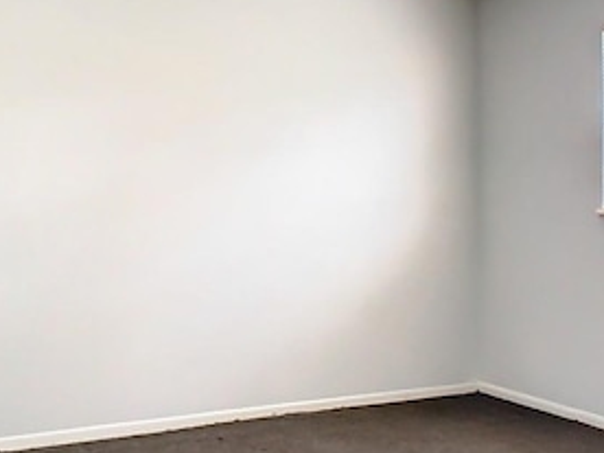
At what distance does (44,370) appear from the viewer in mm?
3549

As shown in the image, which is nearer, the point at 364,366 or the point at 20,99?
the point at 20,99

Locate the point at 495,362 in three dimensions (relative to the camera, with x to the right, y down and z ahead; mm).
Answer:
(1233, 871, 4735)

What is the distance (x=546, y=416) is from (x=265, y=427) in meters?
1.63

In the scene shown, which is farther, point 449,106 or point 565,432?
point 449,106

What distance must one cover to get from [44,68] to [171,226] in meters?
1.02

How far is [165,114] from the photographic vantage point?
3.83m

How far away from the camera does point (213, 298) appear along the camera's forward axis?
398cm

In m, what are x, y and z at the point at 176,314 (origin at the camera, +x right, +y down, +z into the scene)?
(-0.68, 0.47, 3.87)

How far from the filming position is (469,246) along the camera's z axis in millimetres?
4813

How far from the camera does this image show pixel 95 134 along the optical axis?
3.66 m

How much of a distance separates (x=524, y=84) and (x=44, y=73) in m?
2.79

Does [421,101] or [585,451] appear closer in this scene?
[585,451]

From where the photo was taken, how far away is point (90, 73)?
3.65 metres

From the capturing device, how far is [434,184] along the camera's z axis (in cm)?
470

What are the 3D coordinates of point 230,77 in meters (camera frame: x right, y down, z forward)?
(-0.40, -0.82, 4.02)

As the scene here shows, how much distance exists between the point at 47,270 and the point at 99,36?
47.8 inches

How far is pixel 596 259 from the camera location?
4.05 m

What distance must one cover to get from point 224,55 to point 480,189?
1928mm

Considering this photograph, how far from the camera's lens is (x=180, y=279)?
3885 mm

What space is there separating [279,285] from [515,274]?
151cm
